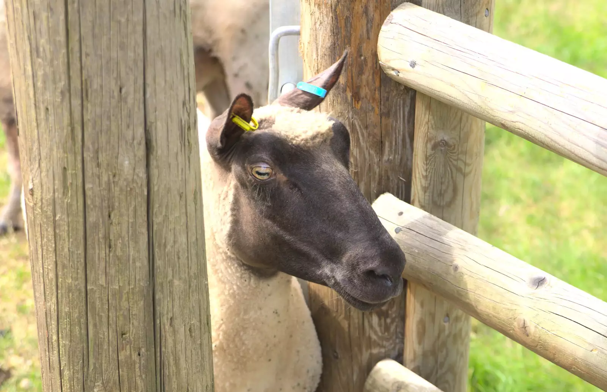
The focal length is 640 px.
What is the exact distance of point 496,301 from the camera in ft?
7.59

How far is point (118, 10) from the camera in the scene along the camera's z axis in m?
1.51

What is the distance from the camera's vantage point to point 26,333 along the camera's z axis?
13.7 feet

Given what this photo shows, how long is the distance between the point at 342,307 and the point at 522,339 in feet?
2.74

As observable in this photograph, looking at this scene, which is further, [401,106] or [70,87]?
[401,106]

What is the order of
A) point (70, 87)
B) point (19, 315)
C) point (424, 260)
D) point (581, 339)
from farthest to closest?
point (19, 315)
point (424, 260)
point (581, 339)
point (70, 87)

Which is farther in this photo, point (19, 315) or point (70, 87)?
point (19, 315)

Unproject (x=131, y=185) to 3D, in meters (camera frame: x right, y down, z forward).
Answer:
(-0.44, -0.03, 1.65)

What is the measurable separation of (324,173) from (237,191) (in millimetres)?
367

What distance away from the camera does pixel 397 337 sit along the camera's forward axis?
9.48ft

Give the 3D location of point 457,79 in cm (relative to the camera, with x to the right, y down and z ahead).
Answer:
(54, -41, 226)

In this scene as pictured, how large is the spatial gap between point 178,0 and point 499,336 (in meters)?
3.34

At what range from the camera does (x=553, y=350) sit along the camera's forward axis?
7.04 feet

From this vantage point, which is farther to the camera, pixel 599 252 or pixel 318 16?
pixel 599 252

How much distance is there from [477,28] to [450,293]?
1.02m

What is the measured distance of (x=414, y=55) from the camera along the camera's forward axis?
2404mm

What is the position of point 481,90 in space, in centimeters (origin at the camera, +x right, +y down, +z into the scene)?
(61, -36, 219)

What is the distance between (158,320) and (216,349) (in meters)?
0.90

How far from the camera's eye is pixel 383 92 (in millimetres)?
2564

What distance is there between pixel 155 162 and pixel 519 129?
3.83 feet

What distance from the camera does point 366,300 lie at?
2.23 m

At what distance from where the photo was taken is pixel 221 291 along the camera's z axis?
2.62m

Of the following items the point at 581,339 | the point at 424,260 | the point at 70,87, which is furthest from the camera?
the point at 424,260
